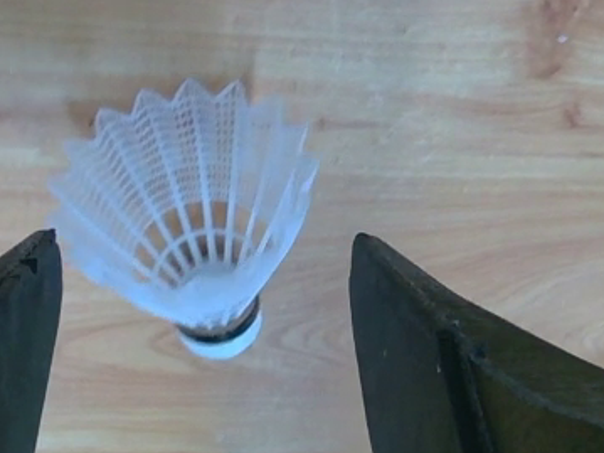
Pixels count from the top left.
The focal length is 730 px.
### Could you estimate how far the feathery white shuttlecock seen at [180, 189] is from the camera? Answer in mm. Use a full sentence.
Seen from the camera, the feathery white shuttlecock seen at [180, 189] lies at a depth of 198mm.

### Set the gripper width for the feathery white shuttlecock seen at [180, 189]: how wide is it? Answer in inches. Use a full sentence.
In reality, the feathery white shuttlecock seen at [180, 189] is 2.7in wide.

